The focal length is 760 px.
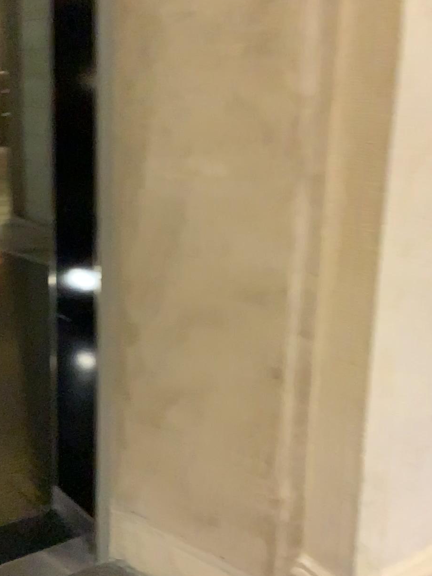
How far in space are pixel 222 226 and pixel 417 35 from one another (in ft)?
2.12

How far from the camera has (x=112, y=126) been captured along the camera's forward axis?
209 cm

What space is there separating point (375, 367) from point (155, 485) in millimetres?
822

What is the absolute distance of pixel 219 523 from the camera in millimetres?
2152

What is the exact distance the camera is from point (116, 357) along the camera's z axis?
7.46 feet

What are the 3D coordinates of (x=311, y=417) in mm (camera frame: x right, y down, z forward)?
(243, 332, 1971)

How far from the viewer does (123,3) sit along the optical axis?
79.0 inches

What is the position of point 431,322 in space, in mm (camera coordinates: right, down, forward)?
(520, 82, 1867)

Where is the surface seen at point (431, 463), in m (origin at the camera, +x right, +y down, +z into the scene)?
(0.58, 0.47, 2.10)

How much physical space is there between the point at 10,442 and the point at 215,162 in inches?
74.8

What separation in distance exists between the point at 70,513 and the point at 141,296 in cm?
95

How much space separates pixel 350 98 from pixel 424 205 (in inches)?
12.8

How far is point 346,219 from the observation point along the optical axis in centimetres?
180

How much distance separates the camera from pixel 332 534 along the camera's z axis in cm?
202

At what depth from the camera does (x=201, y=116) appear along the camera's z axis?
1.93 metres

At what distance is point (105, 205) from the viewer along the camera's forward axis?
2149 mm

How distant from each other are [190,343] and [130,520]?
66 centimetres

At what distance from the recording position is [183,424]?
2.16 metres
